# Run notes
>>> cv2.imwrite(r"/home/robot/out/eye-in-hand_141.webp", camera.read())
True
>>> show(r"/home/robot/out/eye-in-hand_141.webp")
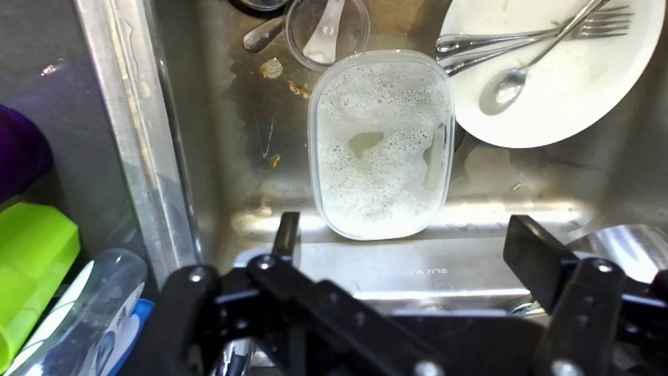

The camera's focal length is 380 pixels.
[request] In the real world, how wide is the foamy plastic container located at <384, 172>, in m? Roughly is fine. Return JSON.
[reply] {"result_m": 0.16}
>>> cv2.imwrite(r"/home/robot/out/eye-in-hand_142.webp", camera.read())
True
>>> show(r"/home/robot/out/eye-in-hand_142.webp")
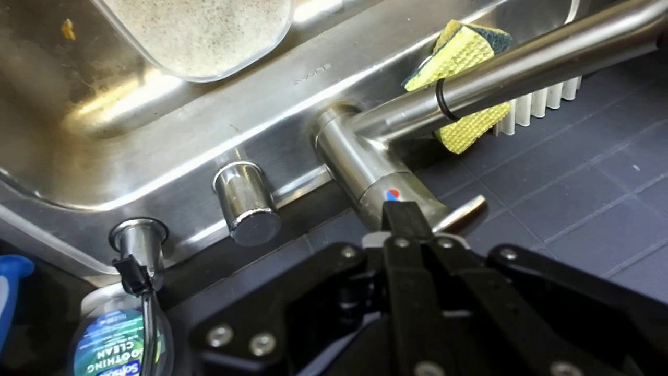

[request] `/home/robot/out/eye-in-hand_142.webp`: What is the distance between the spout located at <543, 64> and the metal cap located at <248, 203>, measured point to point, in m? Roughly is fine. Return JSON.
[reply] {"result_m": 0.22}
